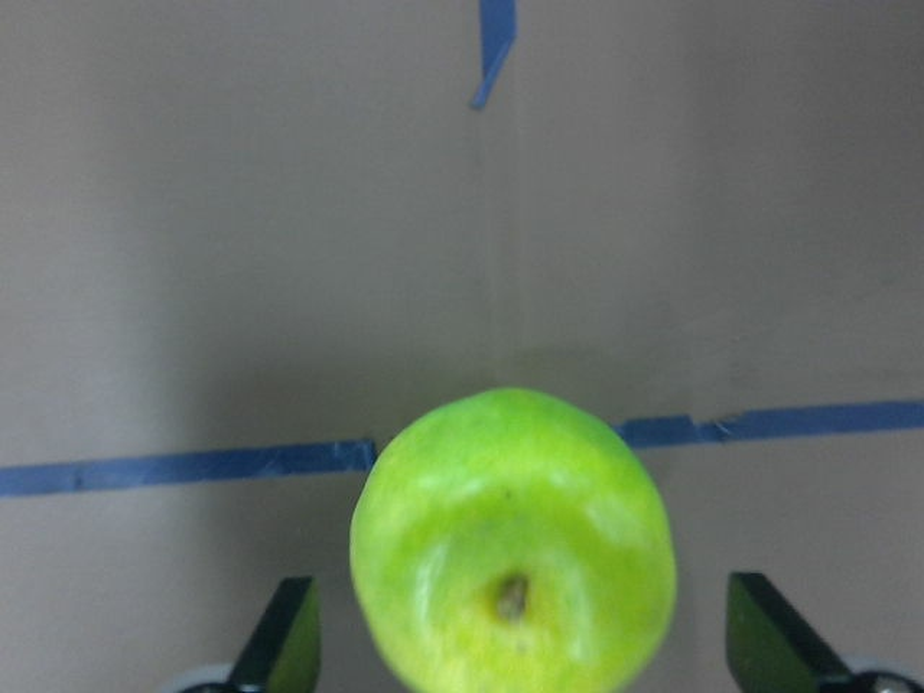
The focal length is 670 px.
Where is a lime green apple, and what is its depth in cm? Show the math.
Position in the image: (511, 552)
Edge pixels: (351, 540), (670, 540)
Apparent size = 670 - 351 = 319 px
Physical size ≈ 7.5 cm
Depth = focal length · physical size / apparent size = 670 · 7.5 / 319 = 15.8 cm
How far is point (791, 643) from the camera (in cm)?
11.5
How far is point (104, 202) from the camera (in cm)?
19.0
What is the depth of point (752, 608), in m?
0.13
